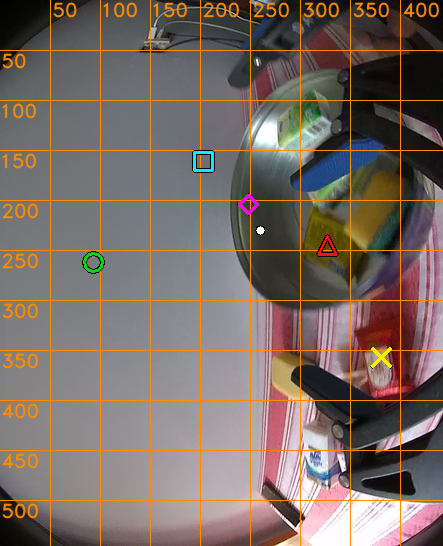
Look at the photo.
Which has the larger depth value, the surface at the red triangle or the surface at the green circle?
The surface at the green circle.
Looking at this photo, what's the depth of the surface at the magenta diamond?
27.6 cm.
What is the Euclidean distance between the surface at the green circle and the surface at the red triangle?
30.4 cm.
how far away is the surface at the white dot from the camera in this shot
27.2 cm.
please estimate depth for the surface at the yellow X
13.3 cm.
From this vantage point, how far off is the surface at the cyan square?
33.8 cm.
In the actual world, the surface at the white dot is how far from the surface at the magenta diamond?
4.2 cm.
